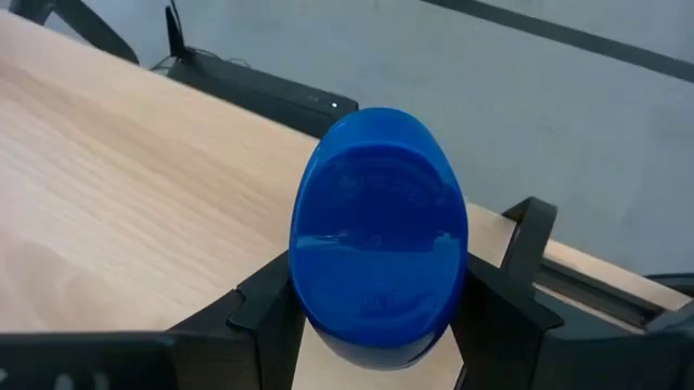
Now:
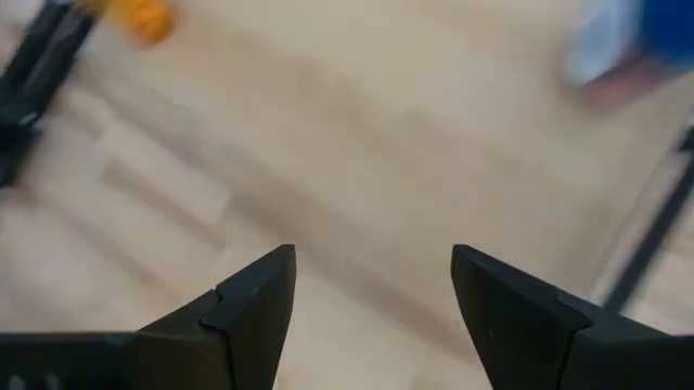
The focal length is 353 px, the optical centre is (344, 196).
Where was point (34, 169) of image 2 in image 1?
out of view
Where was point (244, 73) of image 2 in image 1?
out of view
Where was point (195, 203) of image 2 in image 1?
out of view
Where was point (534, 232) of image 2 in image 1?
out of view
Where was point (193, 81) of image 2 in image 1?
out of view
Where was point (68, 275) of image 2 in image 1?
out of view
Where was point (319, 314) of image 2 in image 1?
out of view
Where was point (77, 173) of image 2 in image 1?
out of view
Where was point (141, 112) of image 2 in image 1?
out of view
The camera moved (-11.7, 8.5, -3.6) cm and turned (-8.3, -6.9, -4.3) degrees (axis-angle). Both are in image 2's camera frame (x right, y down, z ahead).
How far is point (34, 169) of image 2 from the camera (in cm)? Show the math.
Match in image 1: out of view, so can't triangulate
Depth ≈ 47.0 cm
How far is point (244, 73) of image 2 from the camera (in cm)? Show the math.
Match in image 1: out of view, so can't triangulate
Depth ≈ 25.5 cm
